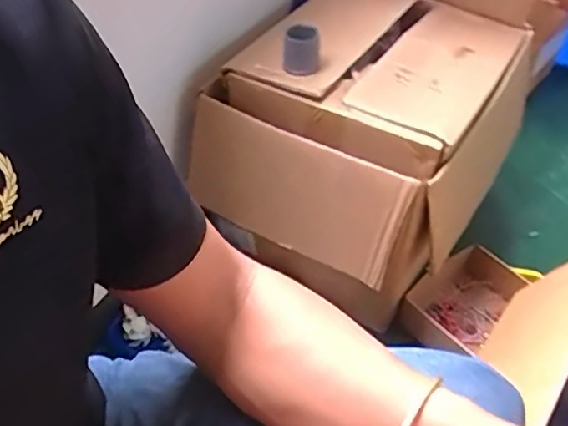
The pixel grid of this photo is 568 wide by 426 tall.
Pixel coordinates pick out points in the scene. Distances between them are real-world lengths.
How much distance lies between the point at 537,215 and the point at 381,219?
21.92 inches

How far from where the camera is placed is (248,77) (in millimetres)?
851

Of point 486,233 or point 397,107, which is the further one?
point 486,233

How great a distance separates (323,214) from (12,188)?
1.960 ft

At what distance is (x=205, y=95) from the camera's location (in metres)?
0.87

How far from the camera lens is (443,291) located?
3.476 ft

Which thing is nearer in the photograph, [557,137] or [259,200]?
[259,200]

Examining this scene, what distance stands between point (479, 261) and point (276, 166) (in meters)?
0.45

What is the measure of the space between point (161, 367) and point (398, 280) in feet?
1.66

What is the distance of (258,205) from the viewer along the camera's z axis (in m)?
0.84

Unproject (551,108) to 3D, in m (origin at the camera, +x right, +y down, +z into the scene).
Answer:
(0.651, -0.255, 1.470)

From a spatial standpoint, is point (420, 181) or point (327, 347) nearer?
point (327, 347)

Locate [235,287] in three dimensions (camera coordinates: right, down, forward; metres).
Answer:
(-0.032, 0.049, 0.392)

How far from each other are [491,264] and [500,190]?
0.26m

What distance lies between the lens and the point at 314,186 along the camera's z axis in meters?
0.81

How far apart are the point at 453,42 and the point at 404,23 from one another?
0.11m

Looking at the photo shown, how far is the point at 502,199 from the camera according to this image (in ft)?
4.10

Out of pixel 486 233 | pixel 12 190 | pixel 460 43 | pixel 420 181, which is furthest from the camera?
pixel 486 233

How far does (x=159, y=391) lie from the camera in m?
0.45

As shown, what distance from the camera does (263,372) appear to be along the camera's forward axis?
1.247ft

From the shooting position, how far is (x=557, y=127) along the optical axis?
4.707 ft

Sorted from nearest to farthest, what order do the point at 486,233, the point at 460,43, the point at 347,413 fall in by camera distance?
the point at 347,413, the point at 460,43, the point at 486,233

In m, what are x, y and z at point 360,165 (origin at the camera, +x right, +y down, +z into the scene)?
(0.101, -0.063, 0.794)
